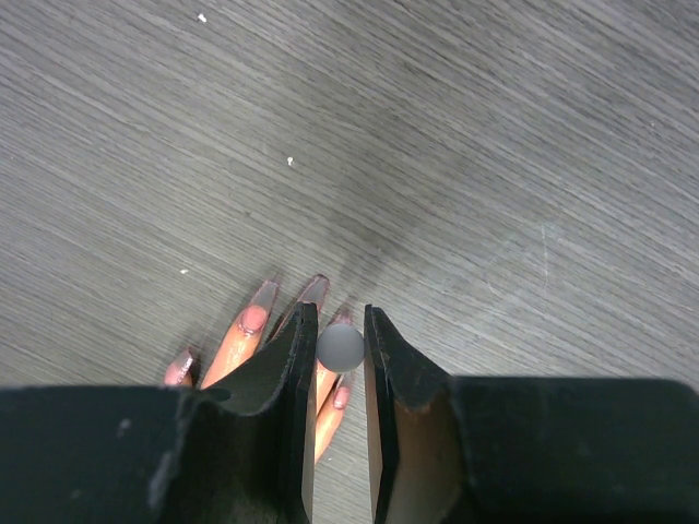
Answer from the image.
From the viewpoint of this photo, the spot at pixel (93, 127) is 16.9 cm away.
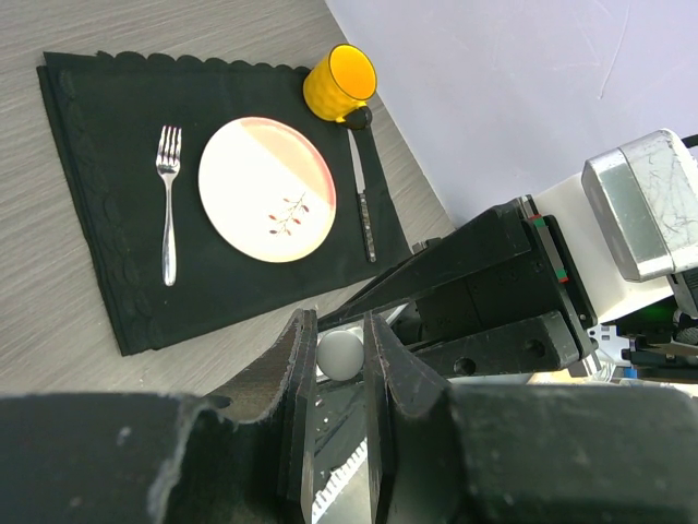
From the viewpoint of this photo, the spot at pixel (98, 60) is 50.4 cm away.
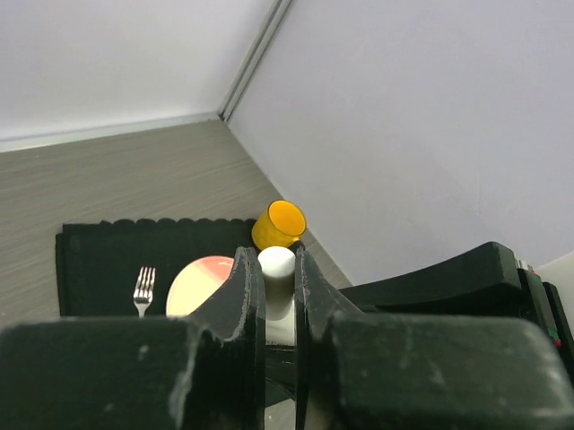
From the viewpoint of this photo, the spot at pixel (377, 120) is 71.2 cm away.
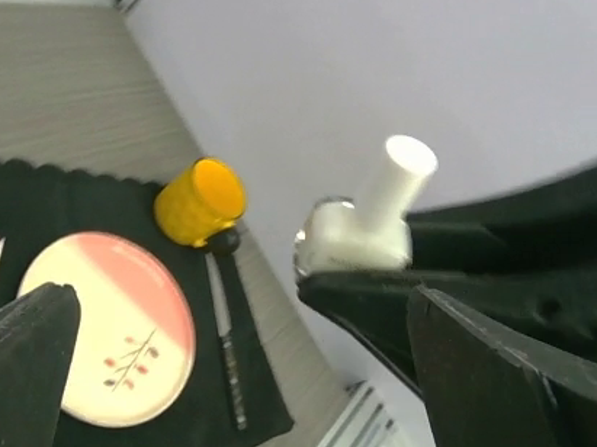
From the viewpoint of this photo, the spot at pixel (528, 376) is 8.8 cm away.
